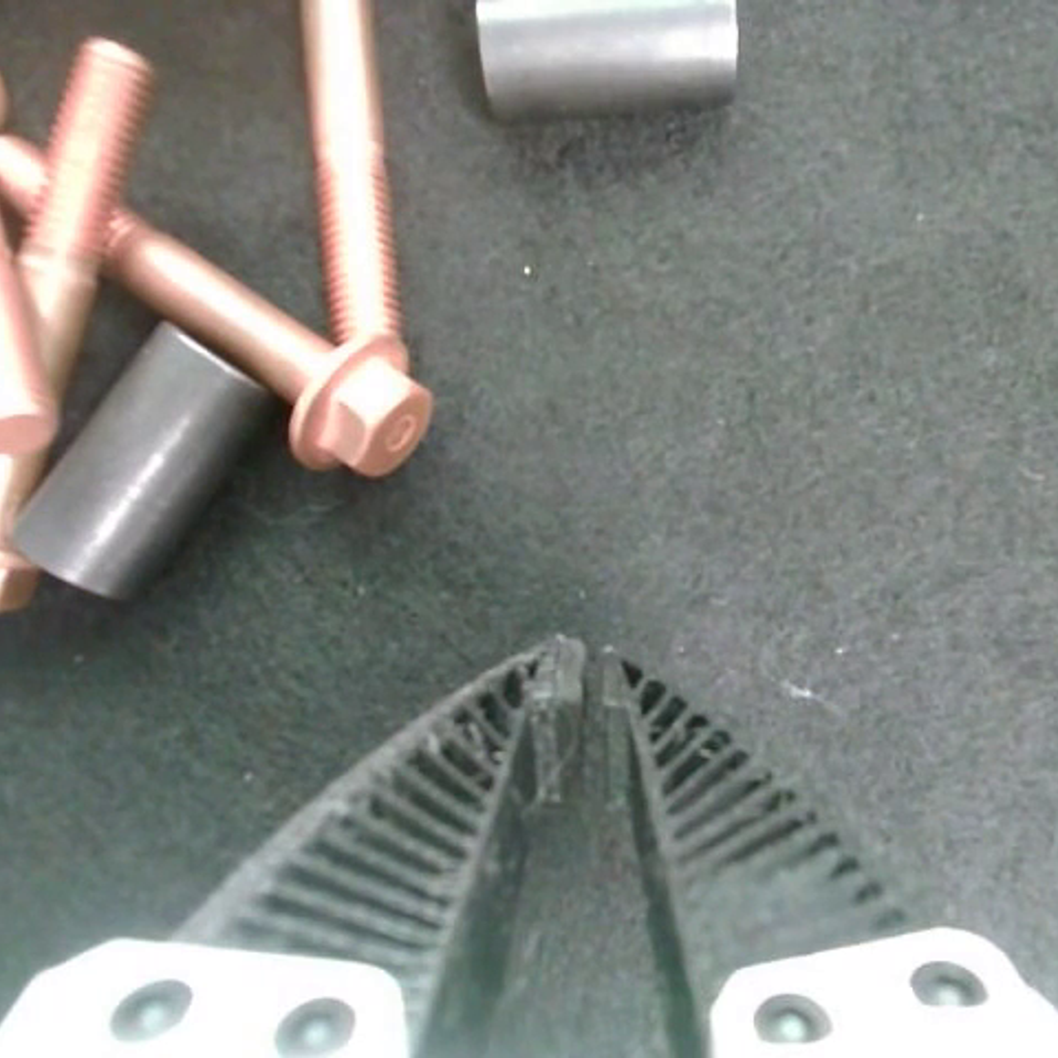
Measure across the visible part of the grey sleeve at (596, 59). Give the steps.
Actual span ≈ 4.2 cm
Edge pixels: (479, 59), (737, 59)
Apparent span = 737 − 479 = 258 px
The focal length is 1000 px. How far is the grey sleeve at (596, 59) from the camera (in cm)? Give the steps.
Distance = focal length × actual span / apparent span = 1000 × 4.2 / 258 = 16.3 cm
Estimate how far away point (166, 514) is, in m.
0.154
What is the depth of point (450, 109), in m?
0.178
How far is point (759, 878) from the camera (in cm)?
9.2
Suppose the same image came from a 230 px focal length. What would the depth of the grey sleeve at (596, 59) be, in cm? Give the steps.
Distance = focal length × actual span / apparent span = 230 × 4.2 / 258 = 3.7 cm
